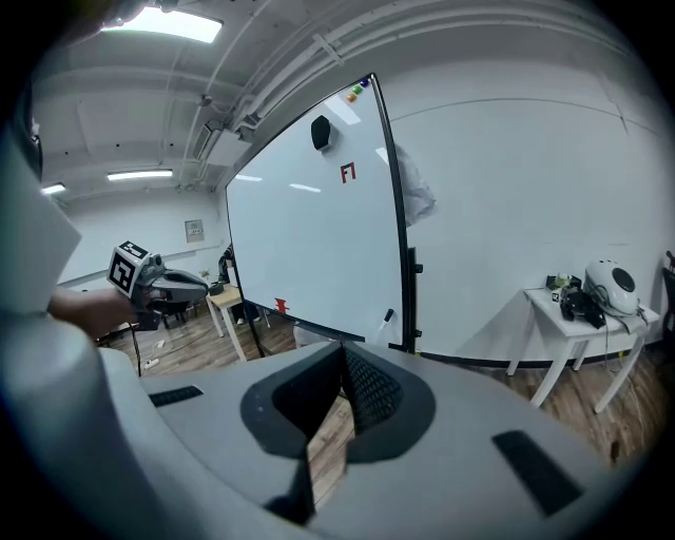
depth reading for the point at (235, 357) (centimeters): 161
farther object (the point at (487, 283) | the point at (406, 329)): point at (487, 283)
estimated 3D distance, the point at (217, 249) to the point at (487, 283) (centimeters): 540
